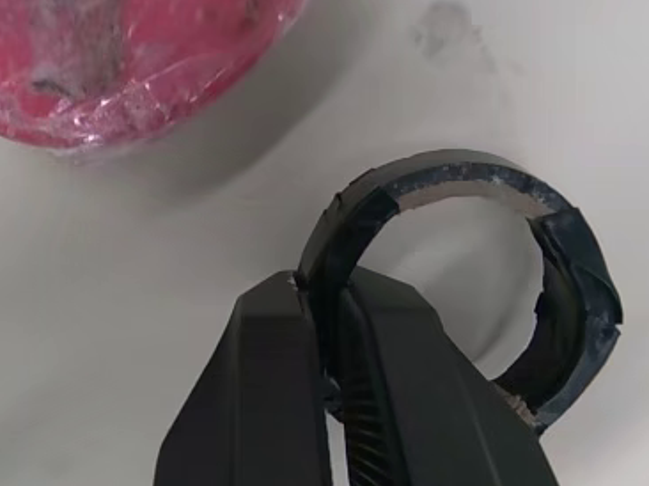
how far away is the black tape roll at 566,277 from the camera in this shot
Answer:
9.6 centimetres
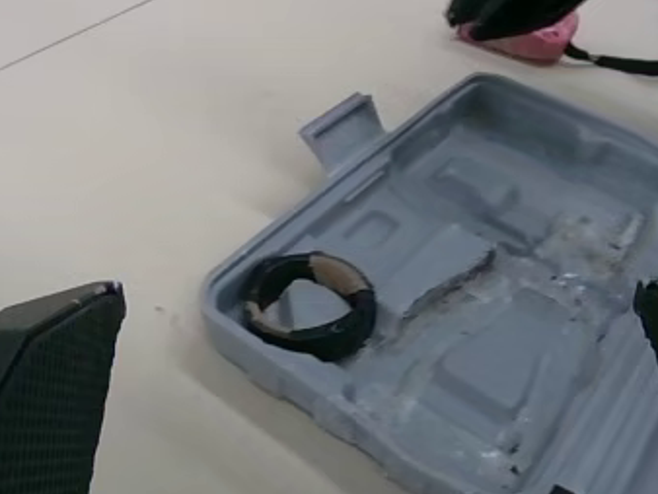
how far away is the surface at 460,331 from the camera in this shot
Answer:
25.8 centimetres
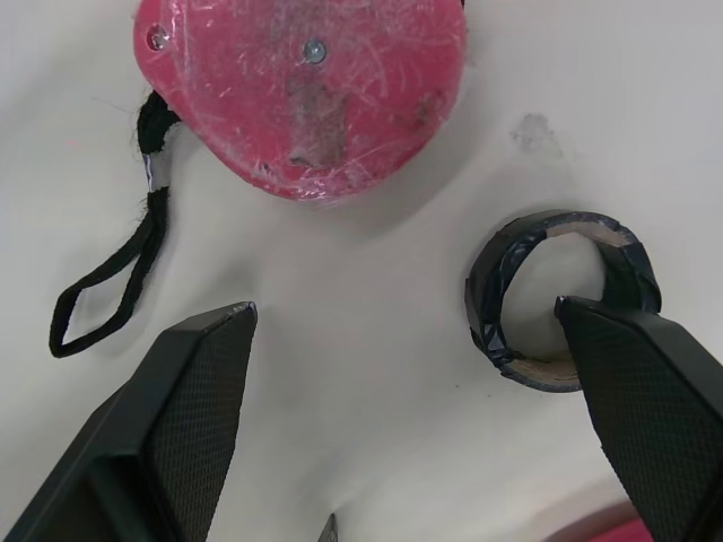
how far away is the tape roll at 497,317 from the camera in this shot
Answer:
9.7 centimetres
